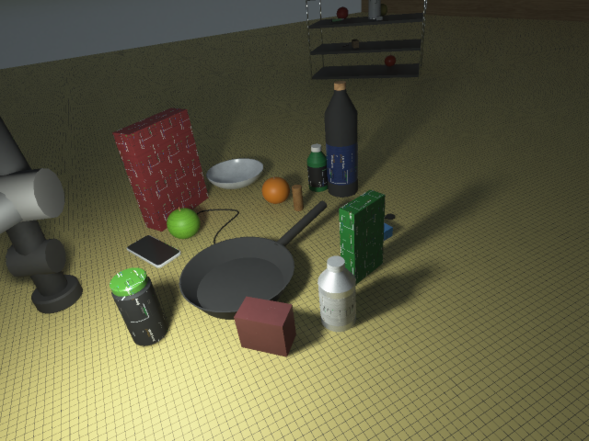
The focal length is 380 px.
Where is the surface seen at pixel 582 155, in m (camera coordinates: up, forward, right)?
(0.200, 1.186, 0.888)

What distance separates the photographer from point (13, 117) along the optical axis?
7.422ft

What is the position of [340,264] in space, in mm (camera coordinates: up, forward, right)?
(-73, 642, 76)

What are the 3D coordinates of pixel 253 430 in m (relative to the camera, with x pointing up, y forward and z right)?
(-0.306, 0.559, -0.060)

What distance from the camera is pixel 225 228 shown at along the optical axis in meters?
1.026

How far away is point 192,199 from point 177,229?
18.5 centimetres

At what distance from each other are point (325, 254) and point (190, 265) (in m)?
0.305

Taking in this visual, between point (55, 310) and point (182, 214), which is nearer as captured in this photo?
point (55, 310)

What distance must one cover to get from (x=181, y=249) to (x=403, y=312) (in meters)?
0.553

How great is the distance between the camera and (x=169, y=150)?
100.8 cm

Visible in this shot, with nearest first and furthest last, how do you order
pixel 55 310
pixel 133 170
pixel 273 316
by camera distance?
pixel 273 316 → pixel 55 310 → pixel 133 170

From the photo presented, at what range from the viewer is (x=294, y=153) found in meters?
1.408

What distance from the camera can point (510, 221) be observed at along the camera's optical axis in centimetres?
93.1

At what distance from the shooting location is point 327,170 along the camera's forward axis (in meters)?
1.104

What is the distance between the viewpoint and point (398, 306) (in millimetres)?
735

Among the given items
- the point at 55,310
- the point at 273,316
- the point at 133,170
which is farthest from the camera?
the point at 133,170

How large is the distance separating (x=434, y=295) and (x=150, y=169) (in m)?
0.725

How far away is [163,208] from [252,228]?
247mm

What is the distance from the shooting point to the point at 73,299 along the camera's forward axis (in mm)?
819

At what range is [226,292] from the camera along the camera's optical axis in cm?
80.7

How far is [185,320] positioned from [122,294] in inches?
6.17

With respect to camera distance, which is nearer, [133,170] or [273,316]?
[273,316]

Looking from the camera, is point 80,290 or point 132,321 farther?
point 80,290
